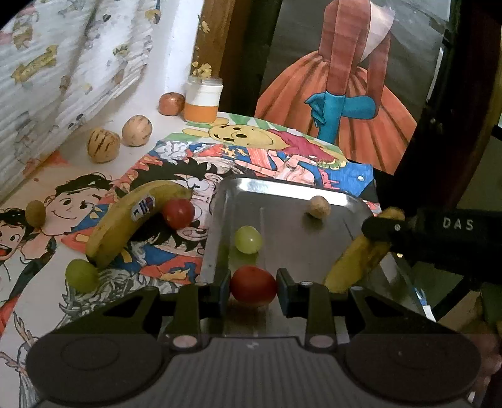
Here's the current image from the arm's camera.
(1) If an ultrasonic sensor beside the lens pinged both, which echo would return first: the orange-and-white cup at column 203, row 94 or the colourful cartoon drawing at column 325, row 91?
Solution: the orange-and-white cup
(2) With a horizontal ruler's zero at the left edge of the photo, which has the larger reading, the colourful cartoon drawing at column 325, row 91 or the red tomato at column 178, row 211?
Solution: the colourful cartoon drawing
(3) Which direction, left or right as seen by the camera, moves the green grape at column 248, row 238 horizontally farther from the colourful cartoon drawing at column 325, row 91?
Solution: left
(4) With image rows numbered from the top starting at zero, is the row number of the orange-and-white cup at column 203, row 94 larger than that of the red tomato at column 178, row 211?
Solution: no
